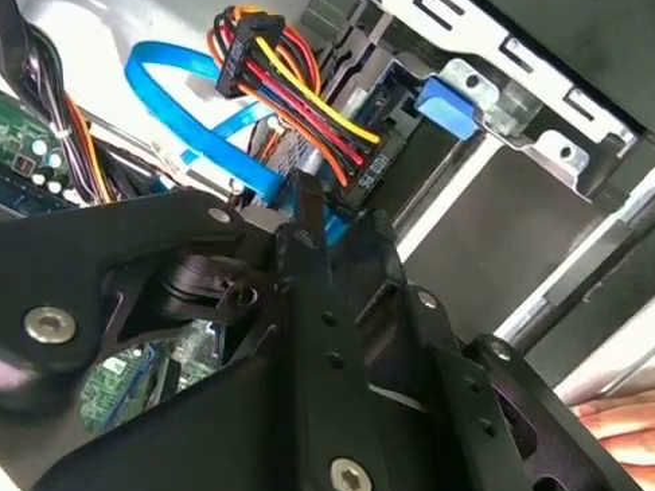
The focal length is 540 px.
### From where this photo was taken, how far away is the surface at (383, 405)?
It's roughly 3.5 in from the lens.

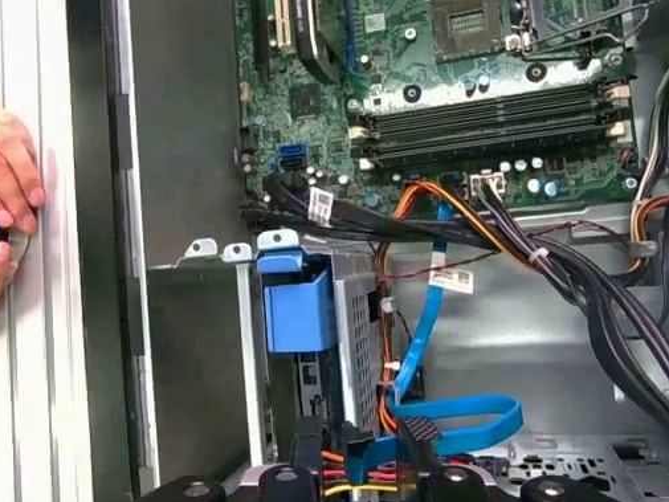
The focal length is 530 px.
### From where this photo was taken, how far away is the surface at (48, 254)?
It's roughly 17.2 in from the lens.

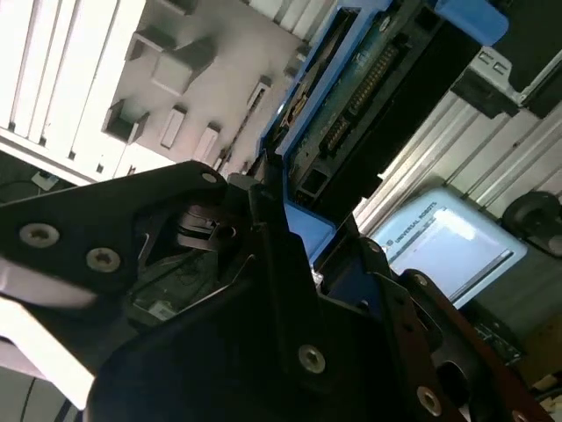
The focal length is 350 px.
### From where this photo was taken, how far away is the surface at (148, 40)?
It's roughly 14.4 in from the lens.

